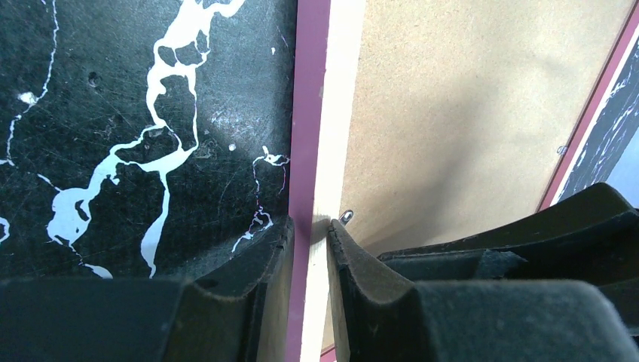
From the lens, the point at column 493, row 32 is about 17.9 cm away.
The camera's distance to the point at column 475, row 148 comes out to 22.2 cm.
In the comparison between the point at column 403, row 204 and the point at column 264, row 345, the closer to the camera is the point at column 264, row 345.
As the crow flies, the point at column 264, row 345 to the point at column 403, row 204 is 14.6 cm.
